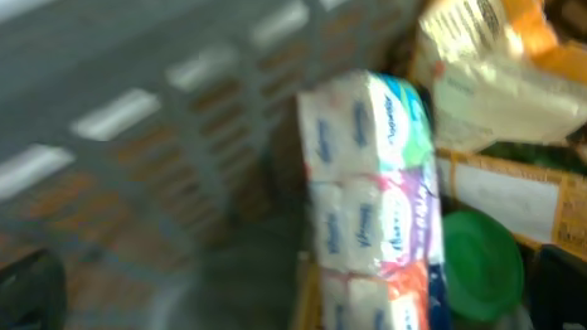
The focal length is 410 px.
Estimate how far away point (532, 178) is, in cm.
23.6
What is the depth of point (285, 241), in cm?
33.9
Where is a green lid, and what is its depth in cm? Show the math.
Location: (484, 257)
Edge pixels: (482, 215), (486, 320)
Span in pixels = sqrt((486 - 482)^2 + (320 - 215)^2) = 105 px
Physical span: about 6.2 cm
Distance from the camera = focal length * physical span / span in pixels = 410 * 6.2 / 105 = 24.2 cm
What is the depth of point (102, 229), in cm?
19.7
